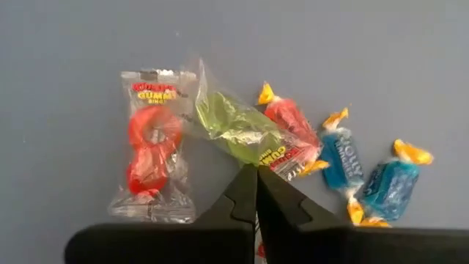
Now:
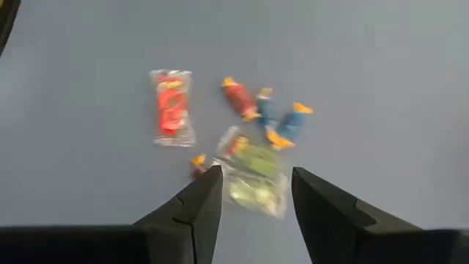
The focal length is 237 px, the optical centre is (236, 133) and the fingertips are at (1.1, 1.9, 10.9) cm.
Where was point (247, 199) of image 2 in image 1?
out of view
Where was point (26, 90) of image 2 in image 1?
out of view
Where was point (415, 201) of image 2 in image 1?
out of view
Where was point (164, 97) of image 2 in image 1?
[140, 122]
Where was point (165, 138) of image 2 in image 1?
[133, 206]
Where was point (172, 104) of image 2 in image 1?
[154, 136]
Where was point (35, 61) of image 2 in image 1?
out of view
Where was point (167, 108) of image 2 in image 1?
[144, 143]
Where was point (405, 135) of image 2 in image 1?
out of view
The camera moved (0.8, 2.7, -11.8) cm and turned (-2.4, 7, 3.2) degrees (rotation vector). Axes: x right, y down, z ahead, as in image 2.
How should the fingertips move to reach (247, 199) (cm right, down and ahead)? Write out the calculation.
In image 1: out of view, so can't triangulate
Depth ≈ 21.8 cm
Right of the camera = (x − centre x) × depth / focal length = (247 − 236) × 21.8 / 237 = 1.0 cm
Down from the camera = (y − centre y) × depth / focal length = (199 − 133) × 21.8 / 237 = 6.1 cm
Offset = (right, down, depth) − fingertips = (1.0, 6.1, 21.8) − (1.1, 1.9, 10.9) = (-0.1, 4.2, 10.9) cm
If I closed now, would that point be between the fingertips? no
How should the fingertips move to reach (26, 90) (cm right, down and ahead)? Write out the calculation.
In image 1: out of view, so can't triangulate
Depth ≈ 21.5 cm
Right of the camera ≈ -19.3 cm
Down from the camera ≈ -4.0 cm
Offset = (right, down, depth) − fingertips = (-19.3, -4.0, 21.5) − (1.1, 1.9, 10.9) = (-20.4, -5.9, 10.6) cm
If I closed now, would that point be between the fingertips? no
